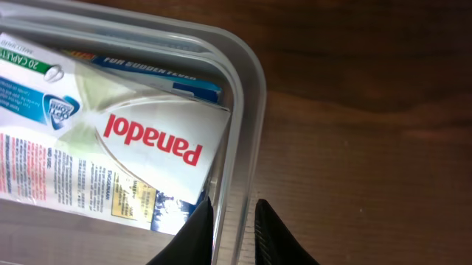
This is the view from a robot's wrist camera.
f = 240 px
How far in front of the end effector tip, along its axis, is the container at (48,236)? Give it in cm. 7.2 centimetres
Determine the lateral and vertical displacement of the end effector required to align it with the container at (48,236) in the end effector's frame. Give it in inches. Left 6.2 inches, down 3.6 inches
